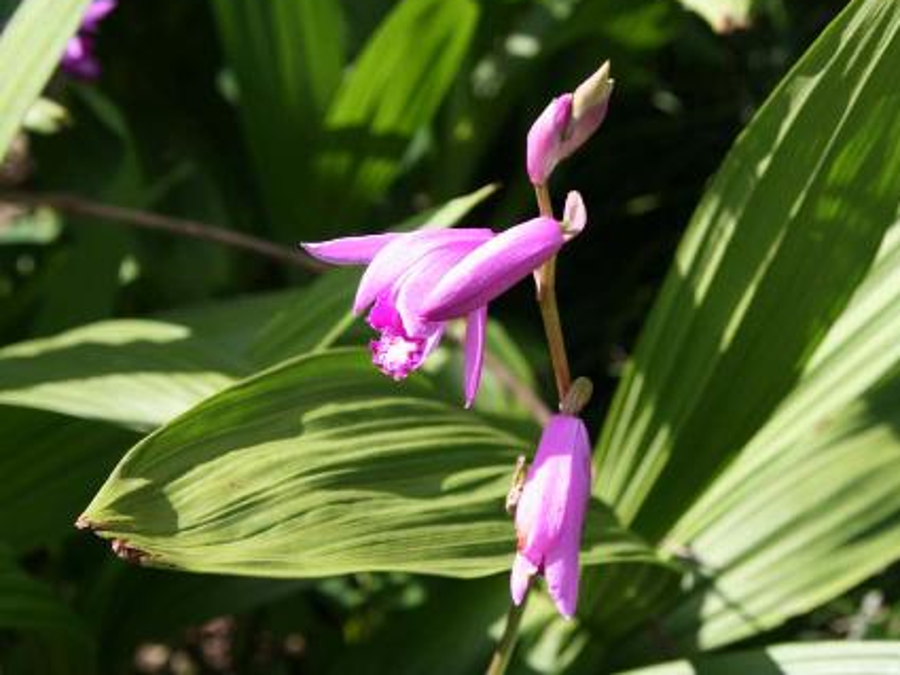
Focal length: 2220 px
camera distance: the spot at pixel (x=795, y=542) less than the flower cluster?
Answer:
No
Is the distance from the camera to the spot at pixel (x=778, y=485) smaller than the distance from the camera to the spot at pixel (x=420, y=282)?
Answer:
No
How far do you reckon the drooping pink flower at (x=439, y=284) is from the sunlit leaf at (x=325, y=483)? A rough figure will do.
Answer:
0.05 metres
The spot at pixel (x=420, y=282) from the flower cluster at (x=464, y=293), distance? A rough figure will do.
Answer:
0.01 metres
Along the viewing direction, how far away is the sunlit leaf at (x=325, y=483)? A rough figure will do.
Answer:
0.41 metres
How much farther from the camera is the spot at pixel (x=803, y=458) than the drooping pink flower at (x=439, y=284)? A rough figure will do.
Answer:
0.15 metres
